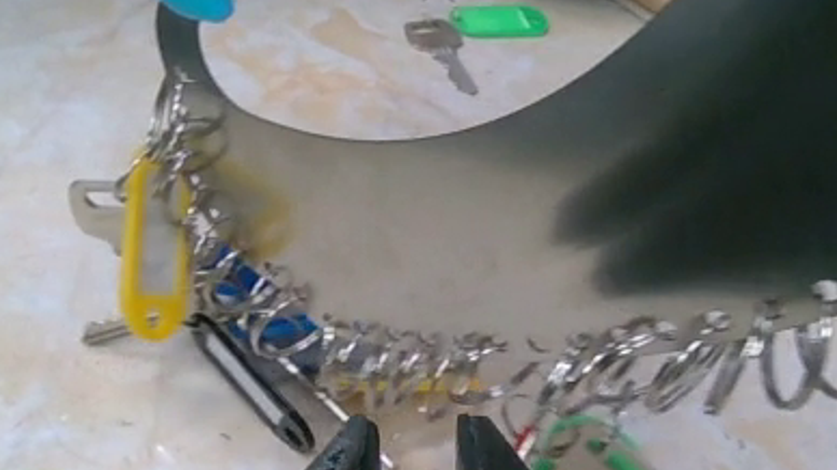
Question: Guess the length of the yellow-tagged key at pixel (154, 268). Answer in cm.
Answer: 4.2

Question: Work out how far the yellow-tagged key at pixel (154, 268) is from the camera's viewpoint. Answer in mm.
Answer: 198

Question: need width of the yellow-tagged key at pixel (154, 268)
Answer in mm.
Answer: 15

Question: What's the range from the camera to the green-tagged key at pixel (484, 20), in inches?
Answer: 15.4

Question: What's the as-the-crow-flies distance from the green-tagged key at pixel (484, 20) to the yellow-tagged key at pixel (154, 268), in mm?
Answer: 247

